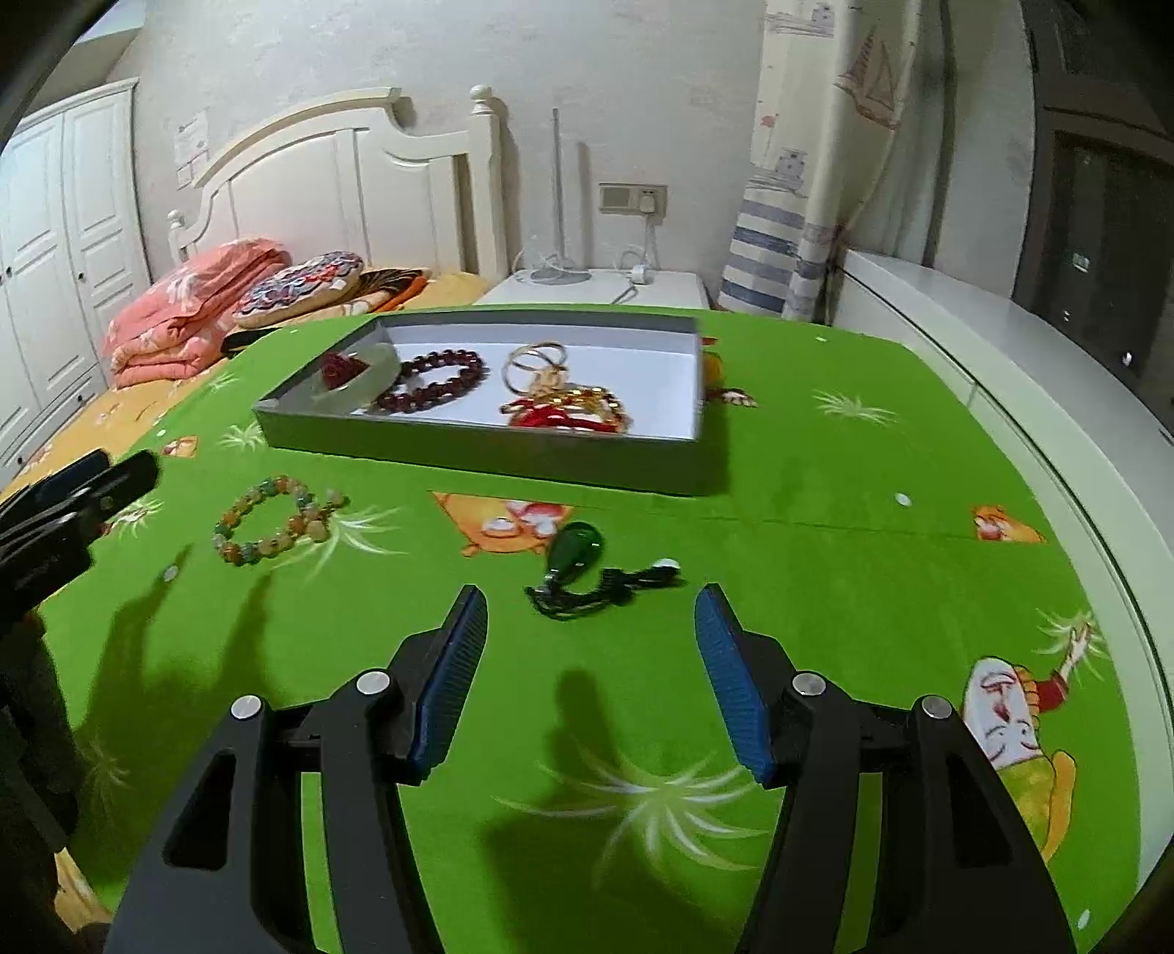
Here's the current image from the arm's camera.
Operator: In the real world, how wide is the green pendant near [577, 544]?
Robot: roughly 2 centimetres
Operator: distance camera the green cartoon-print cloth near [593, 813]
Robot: roughly 11 centimetres
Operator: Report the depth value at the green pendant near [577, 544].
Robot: roughly 19 centimetres
